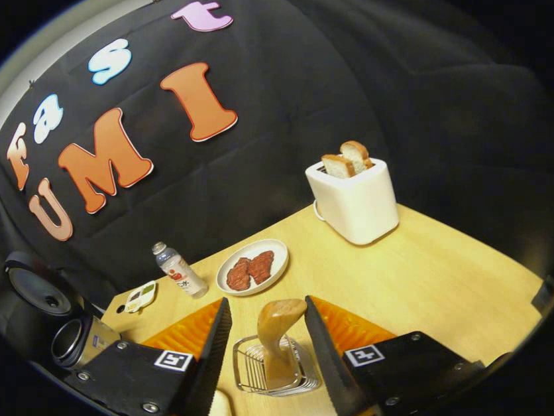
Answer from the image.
[INFO] direct distance the spoon located at [273, 340]–the table located at [419, 280]: 10.2 inches.
[INFO] the table located at [419, 280] depth value: 10.1 inches.
[INFO] the spoon located at [273, 340] depth: 5.0 inches.
[INFO] point [155, 102] depth (from camera): 20.6 inches.
[INFO] estimated depth of point [425, 292]: 9.1 inches.
